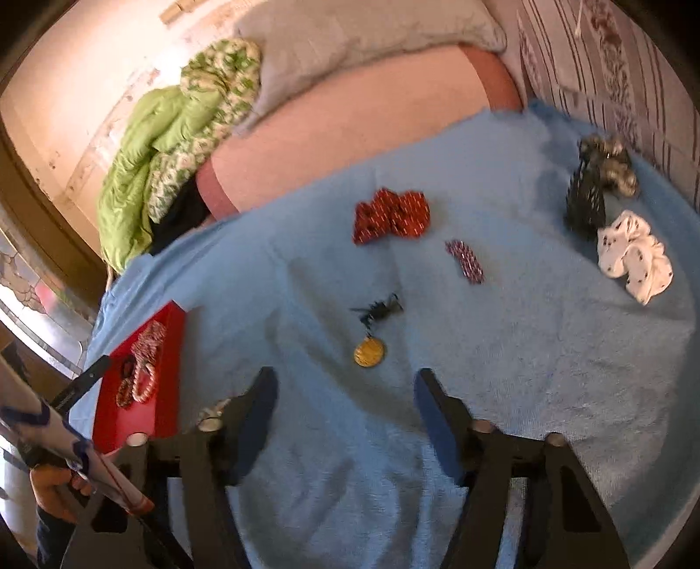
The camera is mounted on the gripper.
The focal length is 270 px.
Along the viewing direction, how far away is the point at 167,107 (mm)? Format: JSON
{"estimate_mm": 442}
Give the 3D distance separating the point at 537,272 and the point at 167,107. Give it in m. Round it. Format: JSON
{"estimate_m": 0.83}
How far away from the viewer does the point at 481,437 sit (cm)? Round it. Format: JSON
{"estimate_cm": 7}
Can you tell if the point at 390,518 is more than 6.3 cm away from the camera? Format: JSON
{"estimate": true}
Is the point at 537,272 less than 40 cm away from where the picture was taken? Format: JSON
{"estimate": true}
